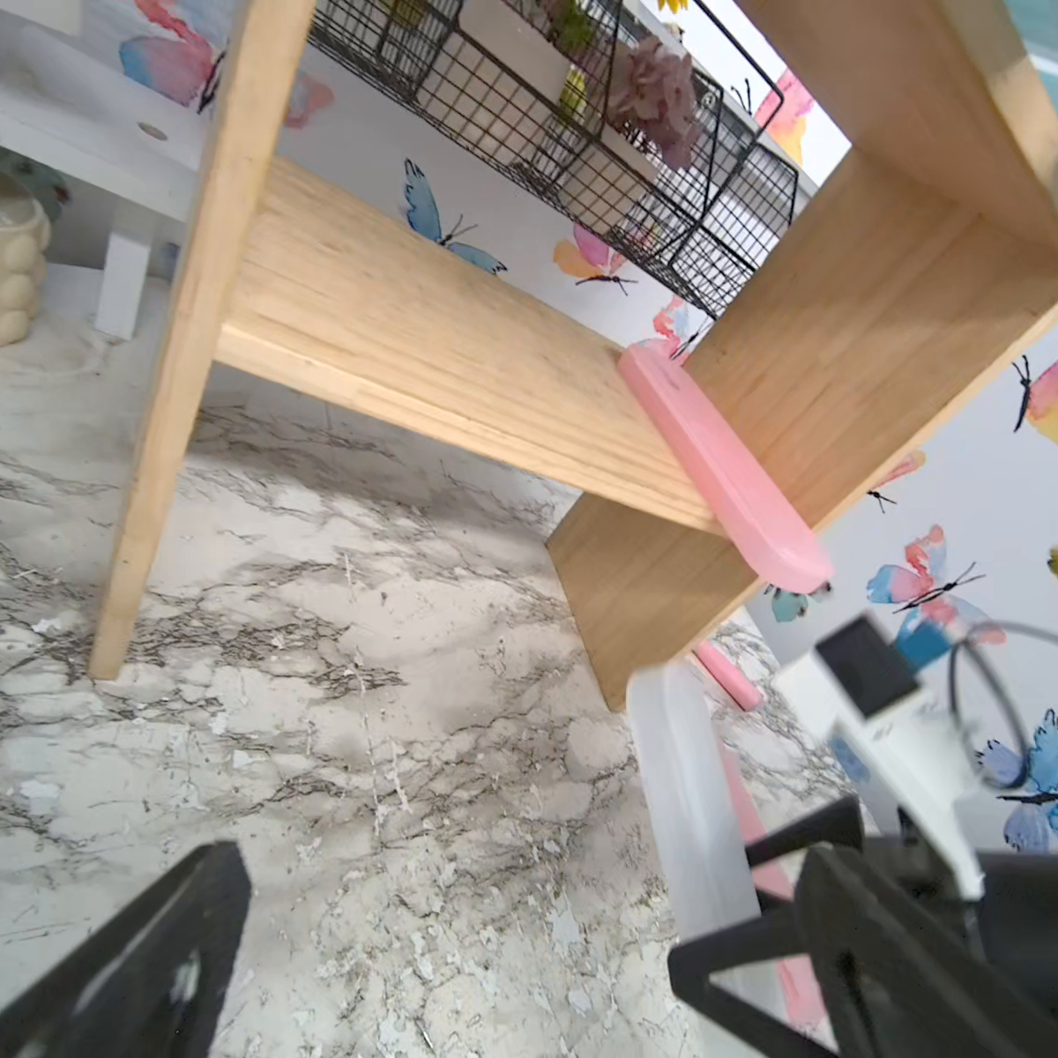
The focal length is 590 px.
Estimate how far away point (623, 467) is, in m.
0.330
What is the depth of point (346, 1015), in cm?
28.0
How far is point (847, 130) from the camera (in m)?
0.396
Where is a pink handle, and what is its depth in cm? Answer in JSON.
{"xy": [780, 548], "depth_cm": 33.5}
